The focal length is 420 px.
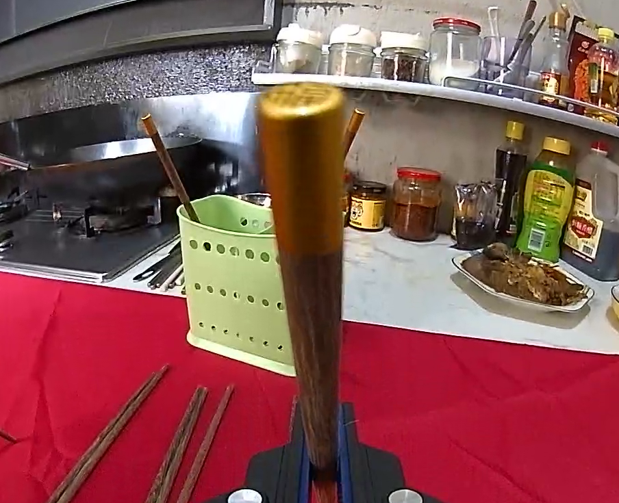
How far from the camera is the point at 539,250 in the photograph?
737 millimetres

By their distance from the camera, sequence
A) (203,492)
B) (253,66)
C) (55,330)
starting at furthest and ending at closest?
(253,66) > (55,330) > (203,492)

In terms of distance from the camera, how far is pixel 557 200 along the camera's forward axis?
2.298ft

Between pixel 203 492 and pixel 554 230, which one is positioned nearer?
pixel 203 492

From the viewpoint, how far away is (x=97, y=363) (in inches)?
14.32

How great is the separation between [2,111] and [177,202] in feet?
2.501

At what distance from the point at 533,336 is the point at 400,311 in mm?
171

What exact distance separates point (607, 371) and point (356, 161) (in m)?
0.611

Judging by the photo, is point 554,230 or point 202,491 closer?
point 202,491

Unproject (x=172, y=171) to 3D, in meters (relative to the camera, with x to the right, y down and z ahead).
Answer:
(-0.106, -0.065, 0.314)

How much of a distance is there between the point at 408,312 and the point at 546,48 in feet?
1.824

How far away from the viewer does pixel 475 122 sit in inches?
29.98

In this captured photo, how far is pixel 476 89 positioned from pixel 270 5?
420 millimetres

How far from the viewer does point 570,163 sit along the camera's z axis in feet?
2.281

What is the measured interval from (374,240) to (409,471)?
544 mm

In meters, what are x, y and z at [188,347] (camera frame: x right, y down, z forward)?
(-0.121, 0.094, 0.401)

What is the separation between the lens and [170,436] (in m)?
0.283

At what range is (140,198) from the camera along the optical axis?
2.356 ft

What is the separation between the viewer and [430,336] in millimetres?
442

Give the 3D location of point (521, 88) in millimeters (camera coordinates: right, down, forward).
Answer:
(350, -288, 613)

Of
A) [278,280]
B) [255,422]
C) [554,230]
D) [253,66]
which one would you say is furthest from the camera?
[253,66]

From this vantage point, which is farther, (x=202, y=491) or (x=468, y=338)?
(x=468, y=338)

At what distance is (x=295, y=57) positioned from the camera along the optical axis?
27.81 inches
